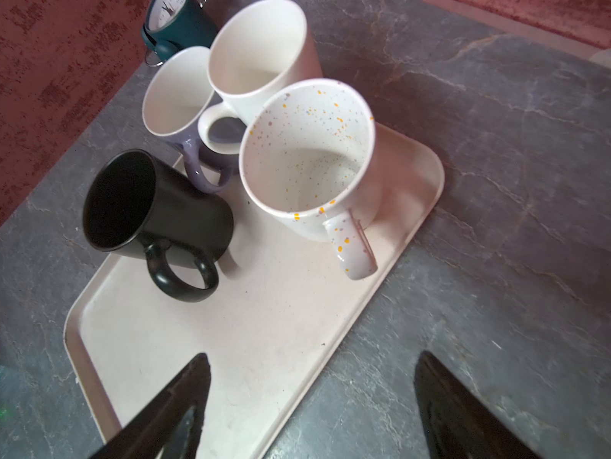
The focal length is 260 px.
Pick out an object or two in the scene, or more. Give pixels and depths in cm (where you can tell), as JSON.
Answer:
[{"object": "speckled white mug", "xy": [307, 159]}, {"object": "plain white mug", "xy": [260, 52], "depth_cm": 21.2}, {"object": "lavender mug", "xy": [178, 94], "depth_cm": 25.8}]

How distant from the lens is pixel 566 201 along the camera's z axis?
0.607 ft

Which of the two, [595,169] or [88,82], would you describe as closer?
[595,169]

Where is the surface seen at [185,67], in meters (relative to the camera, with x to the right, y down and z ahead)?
(-0.116, -0.147, 0.246)

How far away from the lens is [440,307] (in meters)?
0.196

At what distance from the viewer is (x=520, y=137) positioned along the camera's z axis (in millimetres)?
206

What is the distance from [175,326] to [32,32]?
46.6cm

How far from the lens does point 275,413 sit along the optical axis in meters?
0.215

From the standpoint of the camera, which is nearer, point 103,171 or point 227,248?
point 103,171

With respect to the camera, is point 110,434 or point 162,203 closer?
point 162,203

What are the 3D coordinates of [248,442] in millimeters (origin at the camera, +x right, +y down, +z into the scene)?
(-47, 165, 217)

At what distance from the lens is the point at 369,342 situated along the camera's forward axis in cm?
20.7

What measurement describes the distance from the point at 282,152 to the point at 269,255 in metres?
0.095

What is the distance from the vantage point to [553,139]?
197mm

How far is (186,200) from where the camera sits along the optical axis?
0.721ft

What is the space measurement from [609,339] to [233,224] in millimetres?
302

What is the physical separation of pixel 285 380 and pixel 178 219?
0.154m

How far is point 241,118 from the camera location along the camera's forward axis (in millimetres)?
206
